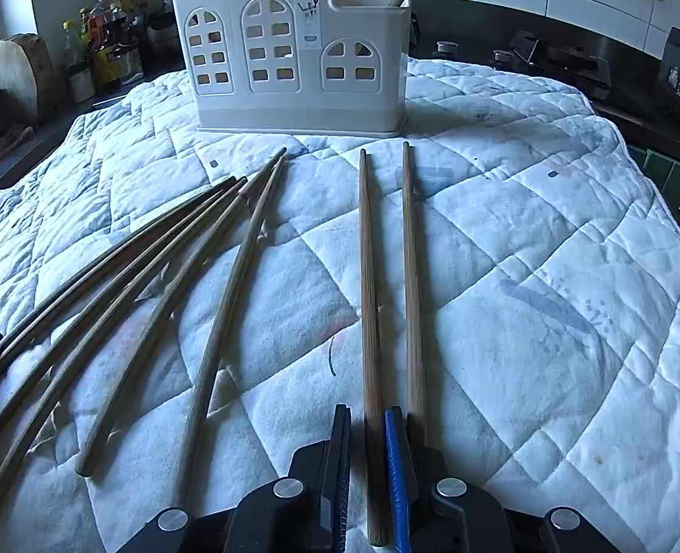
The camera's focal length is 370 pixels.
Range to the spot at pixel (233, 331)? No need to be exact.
about 15 centimeters
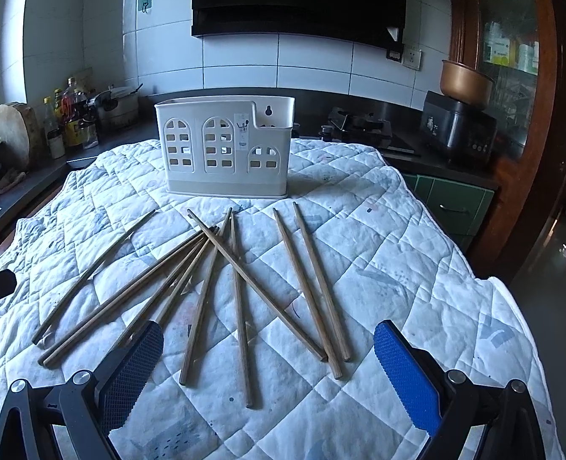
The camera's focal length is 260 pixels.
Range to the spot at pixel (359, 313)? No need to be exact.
about 22 centimeters
